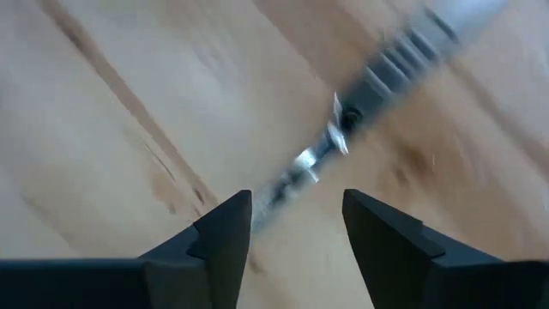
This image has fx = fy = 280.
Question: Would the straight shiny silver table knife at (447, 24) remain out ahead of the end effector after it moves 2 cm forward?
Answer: yes

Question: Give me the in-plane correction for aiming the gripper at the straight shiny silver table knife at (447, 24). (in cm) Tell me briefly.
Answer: Translate 6.8 cm to the right and 6.8 cm up.

